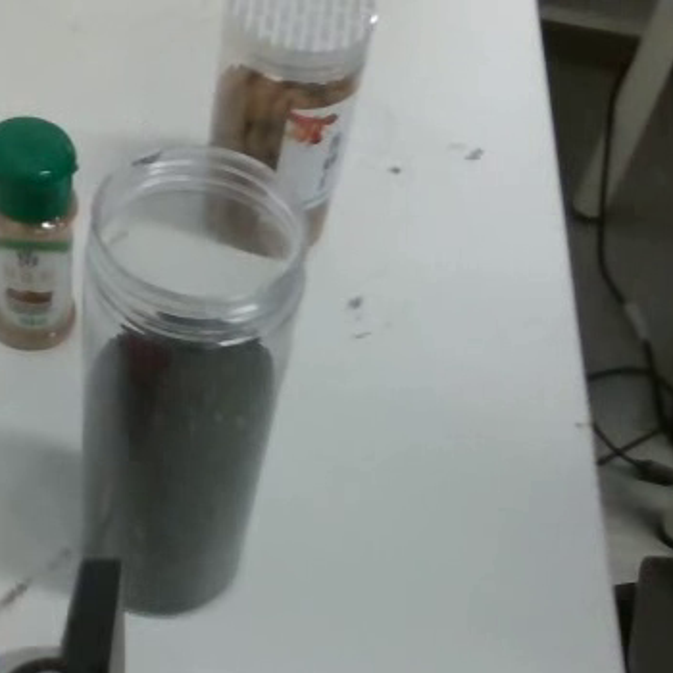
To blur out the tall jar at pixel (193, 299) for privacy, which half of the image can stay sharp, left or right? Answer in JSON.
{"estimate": "right"}

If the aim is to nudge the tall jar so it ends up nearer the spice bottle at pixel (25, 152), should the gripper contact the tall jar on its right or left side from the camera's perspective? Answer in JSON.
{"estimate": "right"}

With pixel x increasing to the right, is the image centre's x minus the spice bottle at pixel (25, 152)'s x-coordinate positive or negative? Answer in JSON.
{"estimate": "positive"}

